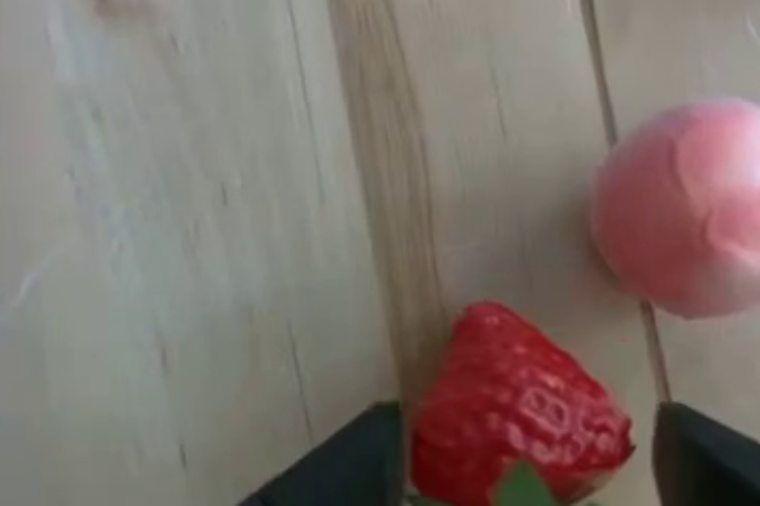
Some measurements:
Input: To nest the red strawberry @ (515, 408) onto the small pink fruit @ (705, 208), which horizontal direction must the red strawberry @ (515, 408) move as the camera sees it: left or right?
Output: right
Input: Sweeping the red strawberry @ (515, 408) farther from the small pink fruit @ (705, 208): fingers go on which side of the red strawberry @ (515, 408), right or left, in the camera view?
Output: right
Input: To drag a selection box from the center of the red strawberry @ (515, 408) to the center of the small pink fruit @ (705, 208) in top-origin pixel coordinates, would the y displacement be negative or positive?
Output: negative
